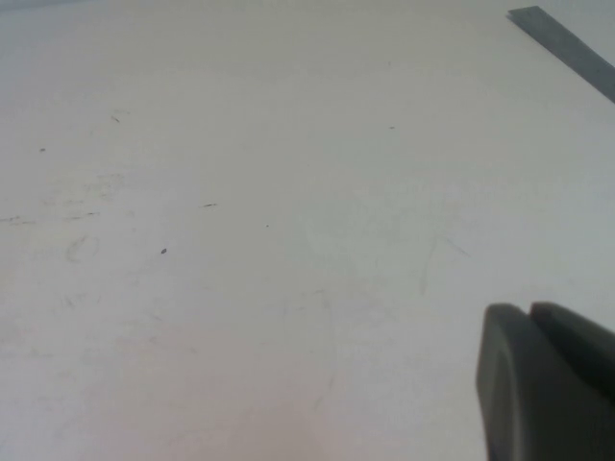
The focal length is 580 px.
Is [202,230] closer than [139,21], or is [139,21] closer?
[202,230]

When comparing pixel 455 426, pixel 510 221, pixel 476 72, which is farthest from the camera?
pixel 476 72

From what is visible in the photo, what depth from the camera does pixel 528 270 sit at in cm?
32.5

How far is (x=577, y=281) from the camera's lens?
0.314m

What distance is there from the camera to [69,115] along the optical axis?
0.509 meters

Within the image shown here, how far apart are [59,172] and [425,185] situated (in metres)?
0.273

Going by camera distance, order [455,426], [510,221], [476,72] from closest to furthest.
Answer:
[455,426]
[510,221]
[476,72]

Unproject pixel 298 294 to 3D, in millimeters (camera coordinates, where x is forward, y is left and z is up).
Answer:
(329, 4, -29)

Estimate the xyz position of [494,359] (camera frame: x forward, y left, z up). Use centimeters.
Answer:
(11.1, -3.6, -2.2)

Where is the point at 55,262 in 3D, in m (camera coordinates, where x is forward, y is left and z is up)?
(0.372, 0.159, -0.012)

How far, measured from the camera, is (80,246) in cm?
38.1

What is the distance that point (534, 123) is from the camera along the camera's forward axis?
1.420ft

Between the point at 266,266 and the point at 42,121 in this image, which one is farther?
the point at 42,121

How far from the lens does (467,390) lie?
0.272m

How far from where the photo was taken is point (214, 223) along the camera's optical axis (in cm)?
38.5

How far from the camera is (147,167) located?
43.8 cm

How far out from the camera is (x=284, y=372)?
0.956 feet

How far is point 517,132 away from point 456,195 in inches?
3.48

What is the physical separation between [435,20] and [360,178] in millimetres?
268

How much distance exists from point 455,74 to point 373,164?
0.146m

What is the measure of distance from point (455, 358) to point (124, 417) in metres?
0.162

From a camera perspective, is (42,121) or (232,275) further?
(42,121)

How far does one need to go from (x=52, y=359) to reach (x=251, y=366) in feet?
0.359
